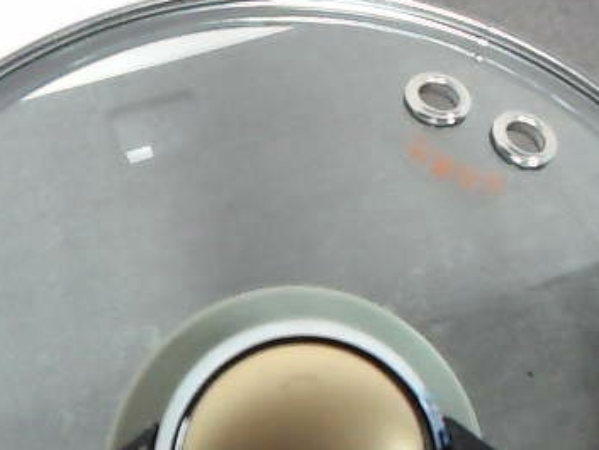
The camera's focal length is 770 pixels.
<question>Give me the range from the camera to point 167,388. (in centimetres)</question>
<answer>12.4 centimetres.</answer>
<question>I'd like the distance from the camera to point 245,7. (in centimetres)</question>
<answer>18.5 centimetres.</answer>
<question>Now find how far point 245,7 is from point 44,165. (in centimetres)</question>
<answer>40.0 centimetres.</answer>
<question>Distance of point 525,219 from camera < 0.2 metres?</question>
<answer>No.</answer>
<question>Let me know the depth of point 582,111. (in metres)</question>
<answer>0.185 metres.</answer>
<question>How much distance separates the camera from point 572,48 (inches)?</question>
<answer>22.4 inches.</answer>
